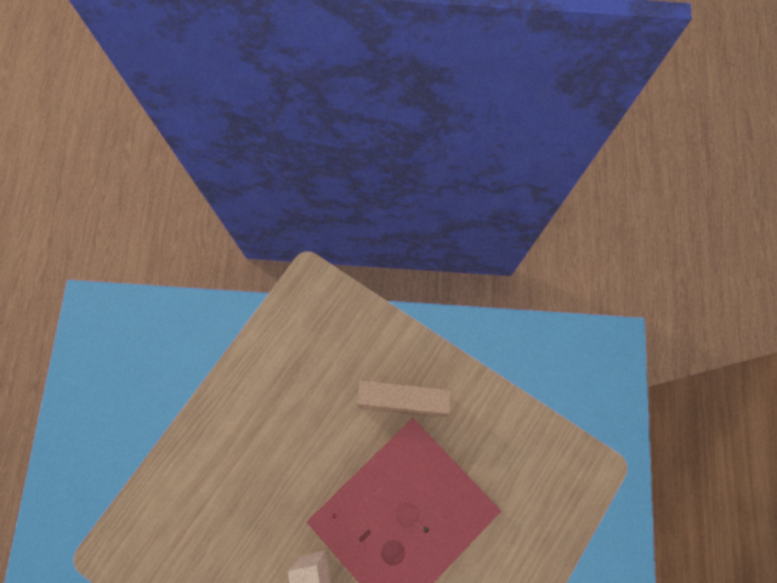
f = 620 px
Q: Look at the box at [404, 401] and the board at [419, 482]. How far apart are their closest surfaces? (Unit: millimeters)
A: 5 mm.
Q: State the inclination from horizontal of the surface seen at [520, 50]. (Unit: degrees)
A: 90°.
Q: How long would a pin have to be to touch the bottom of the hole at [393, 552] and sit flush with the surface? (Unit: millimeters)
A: 9 mm.
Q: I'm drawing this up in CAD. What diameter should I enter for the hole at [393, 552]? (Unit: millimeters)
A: 23 mm.
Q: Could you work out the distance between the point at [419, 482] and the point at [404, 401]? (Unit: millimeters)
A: 83 mm.
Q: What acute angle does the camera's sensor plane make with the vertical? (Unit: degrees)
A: 75°.
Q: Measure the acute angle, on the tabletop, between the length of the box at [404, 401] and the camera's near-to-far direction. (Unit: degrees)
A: 86°.
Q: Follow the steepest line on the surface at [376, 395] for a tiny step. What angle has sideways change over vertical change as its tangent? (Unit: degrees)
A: 90°.
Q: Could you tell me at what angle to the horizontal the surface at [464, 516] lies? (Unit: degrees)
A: 0°.
